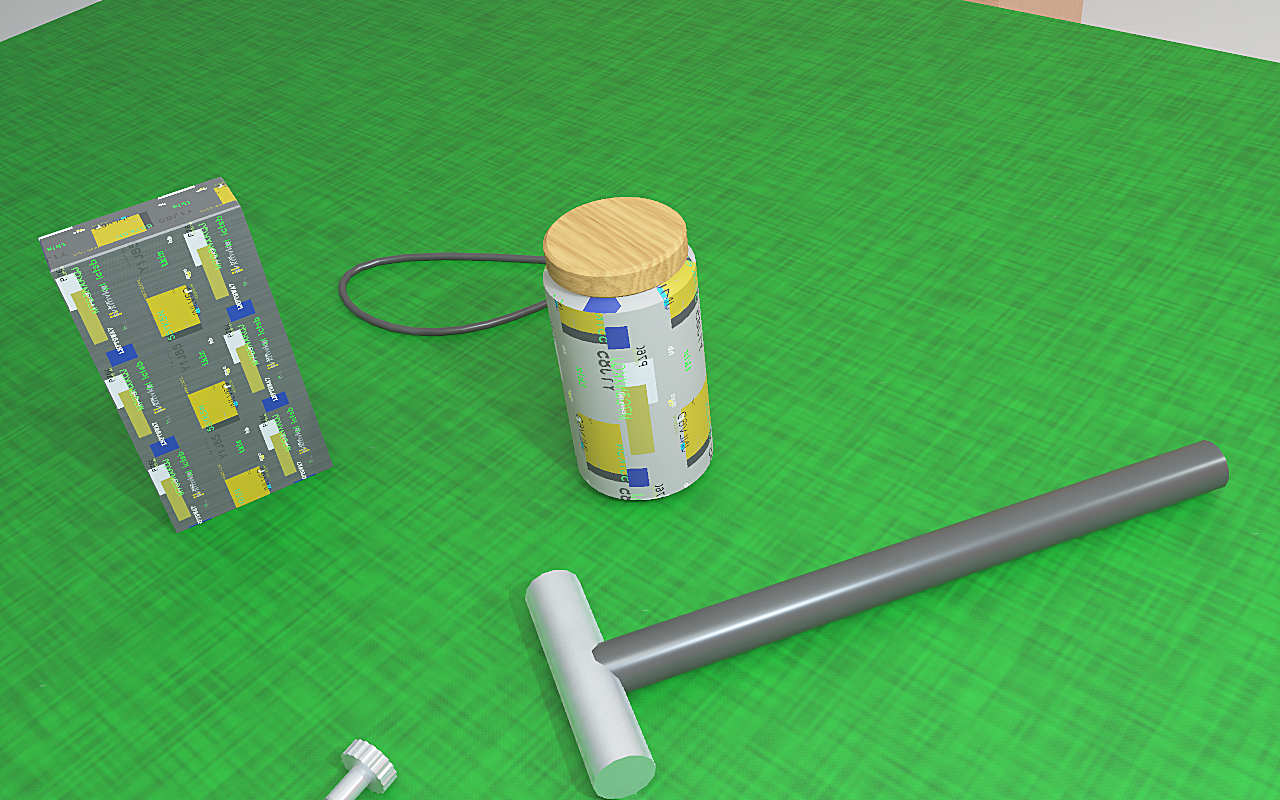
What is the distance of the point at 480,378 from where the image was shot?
2.453 feet

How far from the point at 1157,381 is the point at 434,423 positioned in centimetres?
40.2

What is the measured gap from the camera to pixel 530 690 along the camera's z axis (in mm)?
565

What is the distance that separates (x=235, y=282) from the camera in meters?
0.611

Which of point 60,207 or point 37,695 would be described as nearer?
point 37,695

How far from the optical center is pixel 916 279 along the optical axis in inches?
30.62

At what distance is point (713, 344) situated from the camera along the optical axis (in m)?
0.749

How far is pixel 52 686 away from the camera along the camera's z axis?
59.7 cm

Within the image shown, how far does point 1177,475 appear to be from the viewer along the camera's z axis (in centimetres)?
59.3

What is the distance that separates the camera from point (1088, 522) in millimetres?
585

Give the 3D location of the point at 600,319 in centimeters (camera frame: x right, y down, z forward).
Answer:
(-1.8, -3.7, 57.2)

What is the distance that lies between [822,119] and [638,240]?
42.4 centimetres

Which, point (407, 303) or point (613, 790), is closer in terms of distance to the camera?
point (613, 790)

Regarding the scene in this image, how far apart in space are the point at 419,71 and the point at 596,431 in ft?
1.942

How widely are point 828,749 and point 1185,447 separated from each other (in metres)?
0.237

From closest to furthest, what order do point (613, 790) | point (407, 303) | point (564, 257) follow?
1. point (613, 790)
2. point (564, 257)
3. point (407, 303)

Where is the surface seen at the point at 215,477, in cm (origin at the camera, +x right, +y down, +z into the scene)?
(-22.5, 4.1, 66.4)
